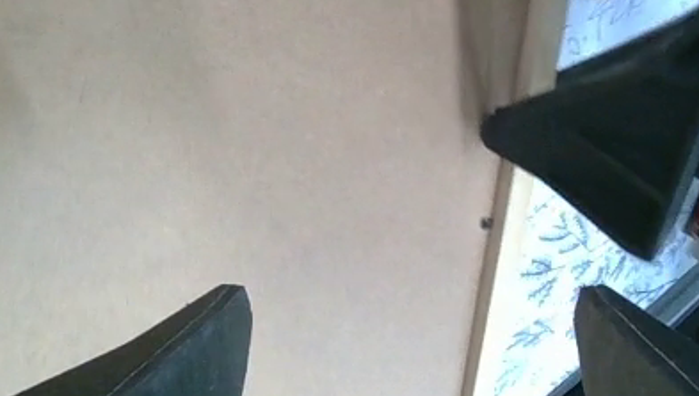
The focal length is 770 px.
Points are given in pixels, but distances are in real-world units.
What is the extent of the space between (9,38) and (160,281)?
79mm

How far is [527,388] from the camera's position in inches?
15.54

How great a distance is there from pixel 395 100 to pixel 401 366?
0.12 metres

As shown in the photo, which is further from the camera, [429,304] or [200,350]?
[429,304]

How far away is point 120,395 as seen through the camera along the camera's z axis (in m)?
0.09

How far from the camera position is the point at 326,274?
0.27 m

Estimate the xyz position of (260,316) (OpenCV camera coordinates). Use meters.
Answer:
(-0.028, 0.039, 0.256)

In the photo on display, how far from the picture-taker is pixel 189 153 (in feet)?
0.71

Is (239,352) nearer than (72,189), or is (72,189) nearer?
(239,352)

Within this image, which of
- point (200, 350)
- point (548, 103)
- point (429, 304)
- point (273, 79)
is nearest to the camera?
point (200, 350)

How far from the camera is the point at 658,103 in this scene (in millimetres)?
222

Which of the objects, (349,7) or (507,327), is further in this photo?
(507,327)

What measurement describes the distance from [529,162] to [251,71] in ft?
0.35

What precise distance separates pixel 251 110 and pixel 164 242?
0.04 m

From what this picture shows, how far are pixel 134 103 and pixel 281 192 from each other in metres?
0.06

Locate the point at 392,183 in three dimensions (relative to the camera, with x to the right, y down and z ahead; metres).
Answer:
(0.016, -0.005, 0.275)

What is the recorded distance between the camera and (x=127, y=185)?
207 mm

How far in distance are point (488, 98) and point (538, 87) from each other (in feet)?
0.07

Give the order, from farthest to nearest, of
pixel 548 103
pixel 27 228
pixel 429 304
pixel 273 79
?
pixel 429 304 > pixel 548 103 > pixel 273 79 > pixel 27 228

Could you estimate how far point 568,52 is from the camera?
0.32m

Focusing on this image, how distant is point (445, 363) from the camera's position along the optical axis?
0.34m

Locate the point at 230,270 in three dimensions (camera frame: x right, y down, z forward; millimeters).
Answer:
(-36, 22, 239)

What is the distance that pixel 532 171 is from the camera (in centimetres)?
26.9
